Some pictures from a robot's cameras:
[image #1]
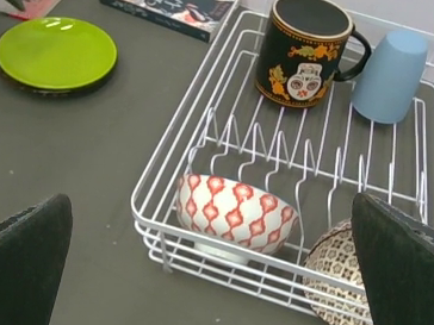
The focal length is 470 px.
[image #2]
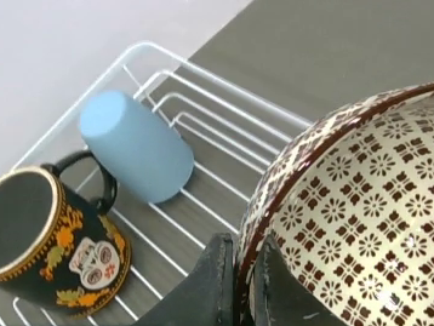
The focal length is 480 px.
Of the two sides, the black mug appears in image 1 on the right.
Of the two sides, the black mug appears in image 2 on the left.
